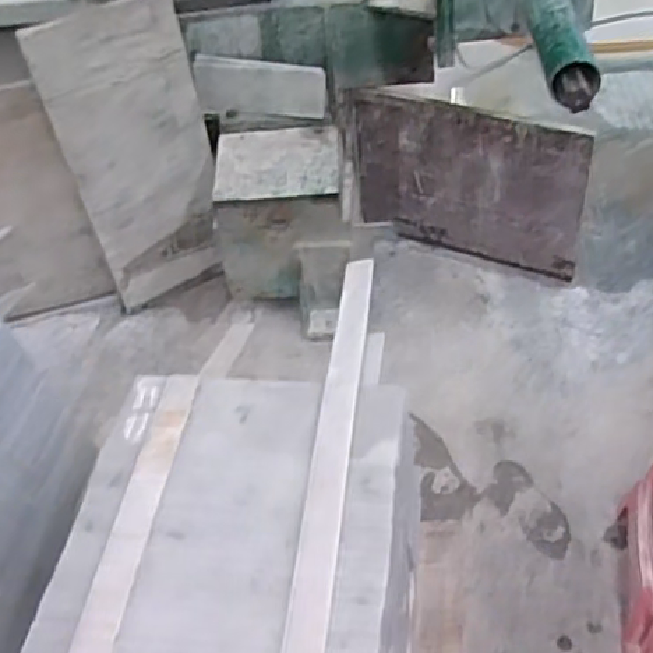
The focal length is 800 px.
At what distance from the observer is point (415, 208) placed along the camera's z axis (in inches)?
77.92

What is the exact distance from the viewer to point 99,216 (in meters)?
1.83

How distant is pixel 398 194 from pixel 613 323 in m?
0.60

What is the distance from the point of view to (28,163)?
181.3cm

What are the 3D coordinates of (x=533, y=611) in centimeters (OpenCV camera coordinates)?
(35.4, 48.8, 134.6)

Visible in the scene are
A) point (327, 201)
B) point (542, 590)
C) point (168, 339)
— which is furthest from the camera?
point (168, 339)

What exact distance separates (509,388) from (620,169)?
90.4 centimetres

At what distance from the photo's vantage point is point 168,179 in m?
1.87

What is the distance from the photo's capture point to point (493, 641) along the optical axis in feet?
4.31

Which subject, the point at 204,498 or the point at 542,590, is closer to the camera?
the point at 204,498

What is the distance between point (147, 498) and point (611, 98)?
215.4 cm

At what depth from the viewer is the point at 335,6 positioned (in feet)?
5.59

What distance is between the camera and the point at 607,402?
1620 millimetres

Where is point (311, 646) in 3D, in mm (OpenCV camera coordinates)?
(-12, 264, 653)

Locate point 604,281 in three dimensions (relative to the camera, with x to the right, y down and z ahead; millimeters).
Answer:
(667, -109, 1890)

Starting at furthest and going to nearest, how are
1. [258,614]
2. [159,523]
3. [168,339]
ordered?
[168,339] → [159,523] → [258,614]

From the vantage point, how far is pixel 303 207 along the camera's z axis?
1.70 meters

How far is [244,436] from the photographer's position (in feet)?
2.72

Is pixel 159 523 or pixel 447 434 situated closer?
pixel 159 523

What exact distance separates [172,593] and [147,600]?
0.02m

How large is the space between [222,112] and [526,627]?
1.25 meters

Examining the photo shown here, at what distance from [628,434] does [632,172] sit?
97.4 centimetres
